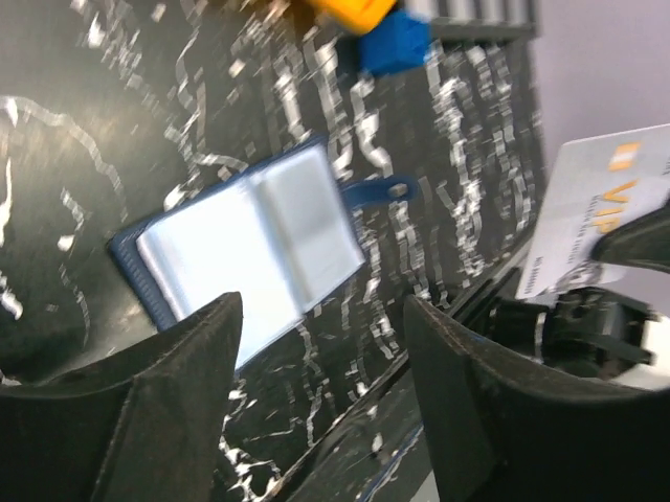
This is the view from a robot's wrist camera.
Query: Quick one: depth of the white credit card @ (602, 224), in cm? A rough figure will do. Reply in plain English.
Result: The depth at the white credit card @ (602, 224) is 17 cm.
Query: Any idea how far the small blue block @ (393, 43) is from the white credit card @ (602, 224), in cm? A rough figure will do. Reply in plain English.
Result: Straight-line distance, the small blue block @ (393, 43) to the white credit card @ (602, 224): 20 cm.
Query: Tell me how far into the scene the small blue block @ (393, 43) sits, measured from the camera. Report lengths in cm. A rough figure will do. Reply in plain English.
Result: The small blue block @ (393, 43) has a depth from the camera of 29 cm.
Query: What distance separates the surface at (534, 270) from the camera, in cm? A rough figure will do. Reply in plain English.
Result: The z-distance from the camera to the surface at (534, 270) is 18 cm.
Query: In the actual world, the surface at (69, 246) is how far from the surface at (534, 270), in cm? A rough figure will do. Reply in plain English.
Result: The direct distance between the surface at (69, 246) and the surface at (534, 270) works out to 21 cm.
